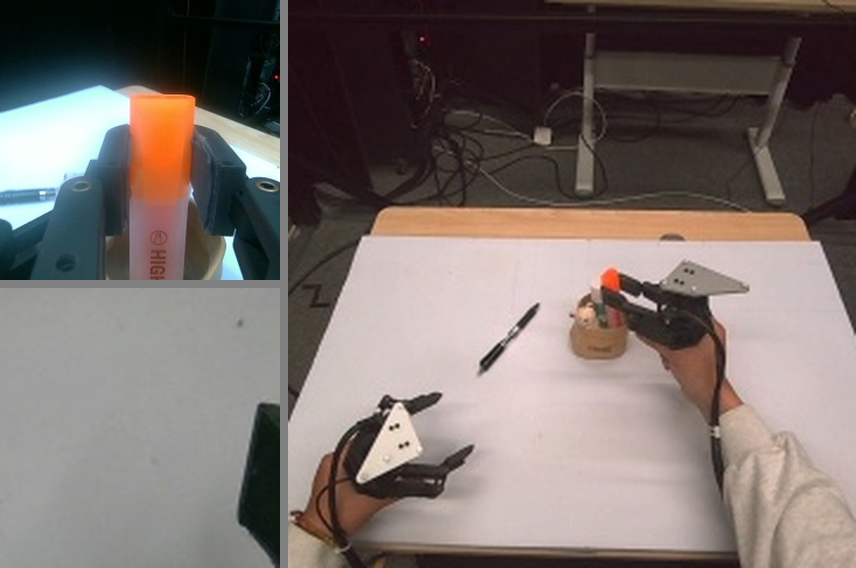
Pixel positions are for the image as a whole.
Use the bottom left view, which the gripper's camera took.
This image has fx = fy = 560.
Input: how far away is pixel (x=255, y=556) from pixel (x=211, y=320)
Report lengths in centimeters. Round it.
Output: 9 cm.
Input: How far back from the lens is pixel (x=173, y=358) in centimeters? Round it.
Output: 19 cm.
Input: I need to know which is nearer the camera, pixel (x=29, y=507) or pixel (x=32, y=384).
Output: Pixel (x=29, y=507).
